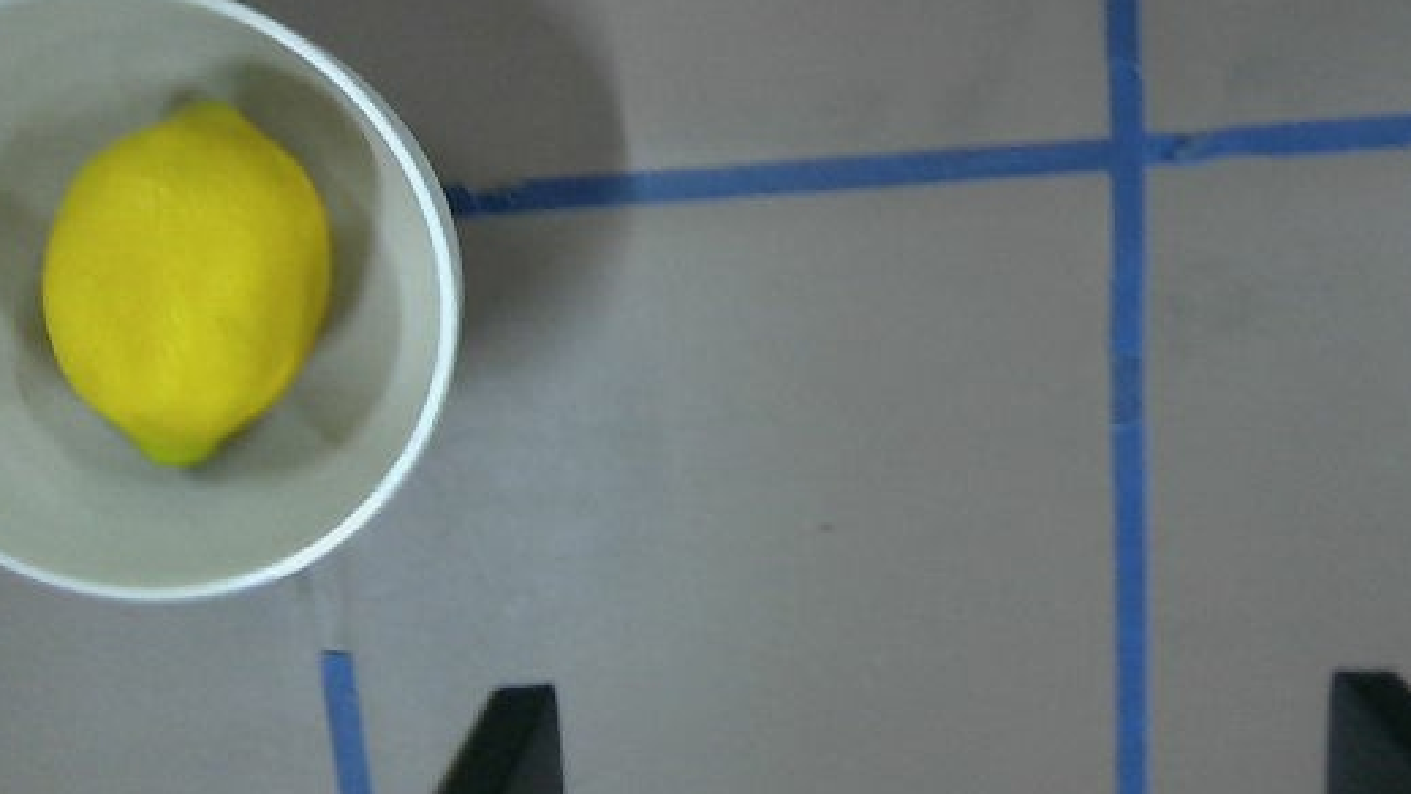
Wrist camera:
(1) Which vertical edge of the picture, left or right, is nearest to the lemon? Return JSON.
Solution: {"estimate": "left"}
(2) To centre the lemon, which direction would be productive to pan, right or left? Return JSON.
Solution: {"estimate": "left"}
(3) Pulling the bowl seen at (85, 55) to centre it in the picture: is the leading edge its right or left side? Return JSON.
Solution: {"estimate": "right"}
